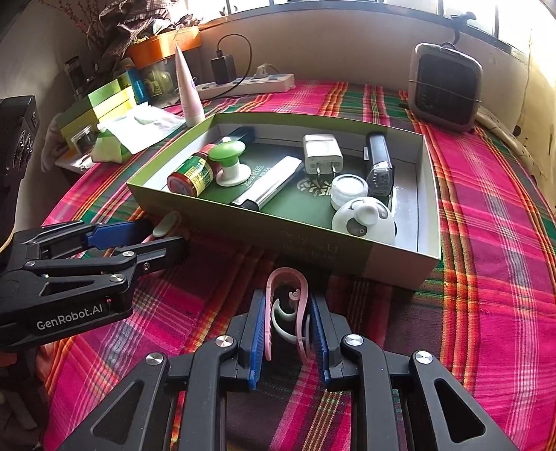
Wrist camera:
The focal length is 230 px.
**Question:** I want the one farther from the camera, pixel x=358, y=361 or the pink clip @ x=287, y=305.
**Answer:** the pink clip @ x=287, y=305

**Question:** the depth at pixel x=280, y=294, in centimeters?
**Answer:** 12.2 cm

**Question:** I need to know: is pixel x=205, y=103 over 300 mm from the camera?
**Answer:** yes

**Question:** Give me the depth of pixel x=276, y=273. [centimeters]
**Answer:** 12.0 cm

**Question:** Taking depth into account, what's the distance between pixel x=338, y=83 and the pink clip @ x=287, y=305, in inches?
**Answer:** 19.7 in

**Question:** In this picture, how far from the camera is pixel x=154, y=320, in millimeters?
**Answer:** 128 mm

